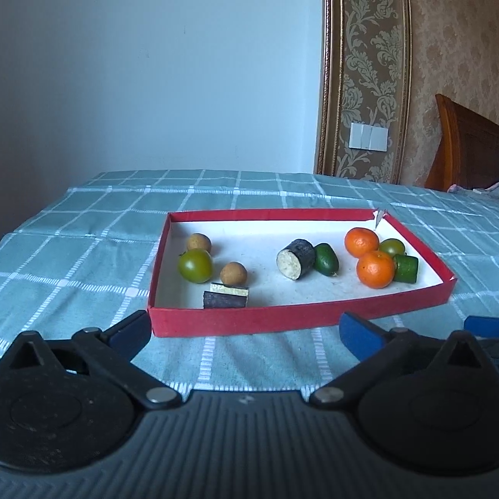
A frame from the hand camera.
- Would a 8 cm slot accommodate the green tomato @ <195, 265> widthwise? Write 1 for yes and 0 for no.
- 1
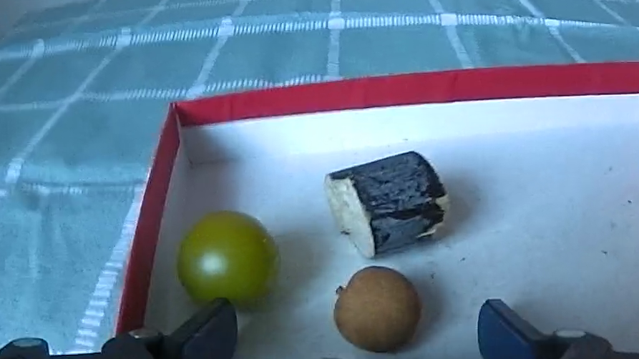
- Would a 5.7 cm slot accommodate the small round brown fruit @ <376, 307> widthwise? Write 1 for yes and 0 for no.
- 1
